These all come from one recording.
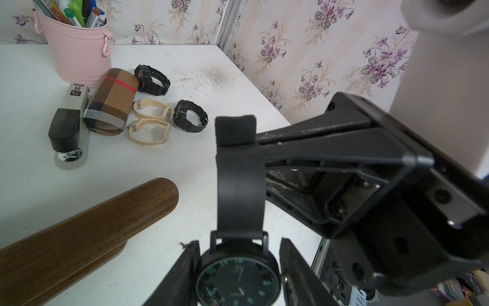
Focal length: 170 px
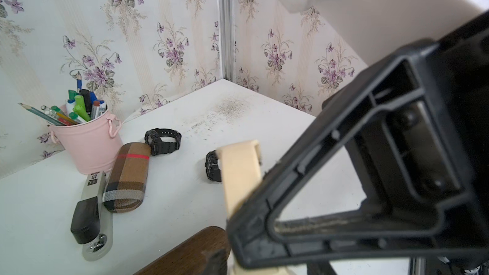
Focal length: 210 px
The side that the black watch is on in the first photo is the left.
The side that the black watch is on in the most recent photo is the left.
